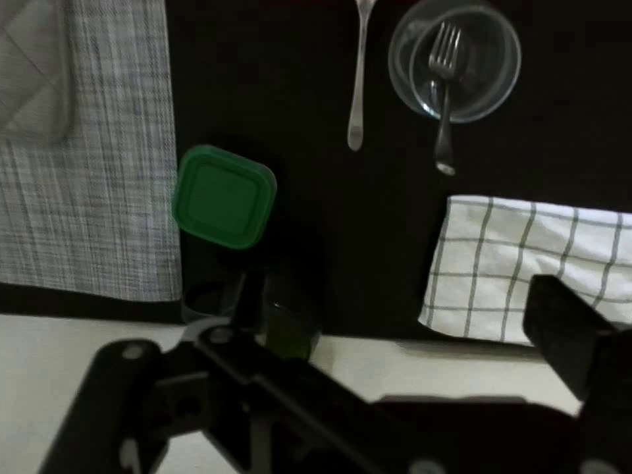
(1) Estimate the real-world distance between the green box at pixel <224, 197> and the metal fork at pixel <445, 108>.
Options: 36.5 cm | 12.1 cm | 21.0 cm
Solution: 21.0 cm
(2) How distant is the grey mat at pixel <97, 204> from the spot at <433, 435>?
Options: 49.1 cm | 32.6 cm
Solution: 49.1 cm
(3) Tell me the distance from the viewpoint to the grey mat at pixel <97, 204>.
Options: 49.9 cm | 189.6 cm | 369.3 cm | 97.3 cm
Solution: 49.9 cm
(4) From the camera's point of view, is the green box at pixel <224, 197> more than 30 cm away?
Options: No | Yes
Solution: Yes
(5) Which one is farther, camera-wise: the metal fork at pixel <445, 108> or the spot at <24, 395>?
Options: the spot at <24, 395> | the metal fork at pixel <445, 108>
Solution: the spot at <24, 395>
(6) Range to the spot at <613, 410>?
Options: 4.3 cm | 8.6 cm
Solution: 8.6 cm
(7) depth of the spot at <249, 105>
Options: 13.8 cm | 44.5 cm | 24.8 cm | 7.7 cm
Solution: 44.5 cm
